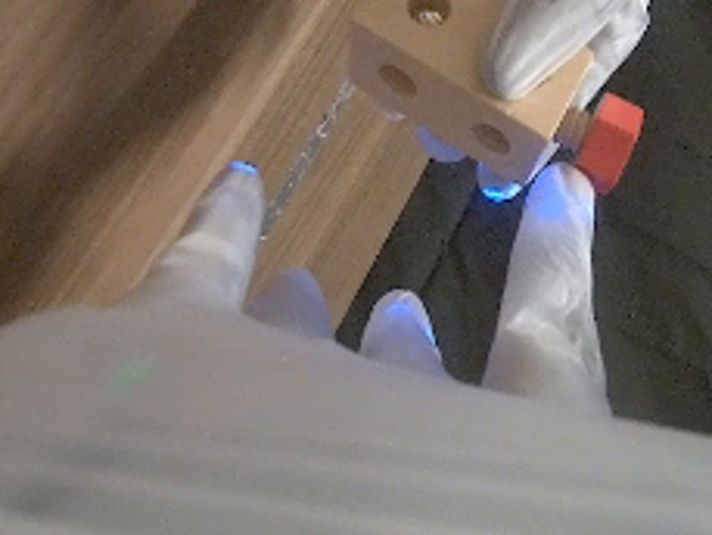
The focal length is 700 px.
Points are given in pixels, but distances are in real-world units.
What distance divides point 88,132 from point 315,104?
0.534 feet

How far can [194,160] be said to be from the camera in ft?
0.99

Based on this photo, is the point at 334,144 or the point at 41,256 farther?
the point at 334,144

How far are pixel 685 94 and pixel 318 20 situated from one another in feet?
1.63

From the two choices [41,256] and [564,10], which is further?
[41,256]

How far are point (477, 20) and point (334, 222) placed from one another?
0.33m

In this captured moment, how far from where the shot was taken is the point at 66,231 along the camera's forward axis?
9.91 inches

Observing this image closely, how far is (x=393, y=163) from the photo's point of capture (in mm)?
557

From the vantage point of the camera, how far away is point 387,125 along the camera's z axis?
0.50m

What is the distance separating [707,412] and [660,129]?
266 millimetres

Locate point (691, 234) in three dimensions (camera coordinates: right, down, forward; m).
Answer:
(0.330, -0.030, 0.637)

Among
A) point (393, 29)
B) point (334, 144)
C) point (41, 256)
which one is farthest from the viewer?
point (334, 144)

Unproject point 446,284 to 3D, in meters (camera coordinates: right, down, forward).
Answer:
(0.087, 0.014, 0.641)

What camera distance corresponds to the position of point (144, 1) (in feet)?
0.77

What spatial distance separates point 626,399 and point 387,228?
260mm

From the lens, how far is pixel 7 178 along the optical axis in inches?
8.61

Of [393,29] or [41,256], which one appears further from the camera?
[41,256]

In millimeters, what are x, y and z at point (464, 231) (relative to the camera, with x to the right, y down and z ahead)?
(106, -32, 653)

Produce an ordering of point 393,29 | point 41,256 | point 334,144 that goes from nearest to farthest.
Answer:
point 393,29, point 41,256, point 334,144

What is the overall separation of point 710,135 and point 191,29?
0.59m

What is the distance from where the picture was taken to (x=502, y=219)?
0.65 m

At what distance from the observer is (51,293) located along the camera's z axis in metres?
0.26

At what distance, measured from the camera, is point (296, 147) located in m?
0.38
